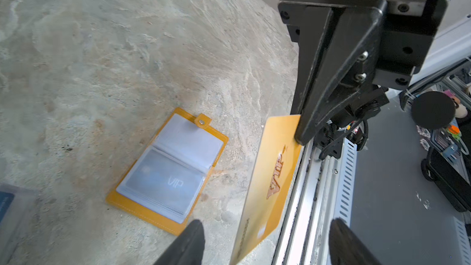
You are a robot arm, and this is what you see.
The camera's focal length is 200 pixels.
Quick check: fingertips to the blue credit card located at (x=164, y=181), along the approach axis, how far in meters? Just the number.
0.163
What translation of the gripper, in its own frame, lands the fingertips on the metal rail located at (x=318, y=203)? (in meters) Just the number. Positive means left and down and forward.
(-0.107, 0.237, 0.217)
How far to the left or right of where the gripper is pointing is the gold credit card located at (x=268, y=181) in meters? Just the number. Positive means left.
-0.003
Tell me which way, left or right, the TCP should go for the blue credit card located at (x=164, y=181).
left
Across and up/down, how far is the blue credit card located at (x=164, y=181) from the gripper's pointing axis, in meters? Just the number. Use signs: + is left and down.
(0.144, 0.127)
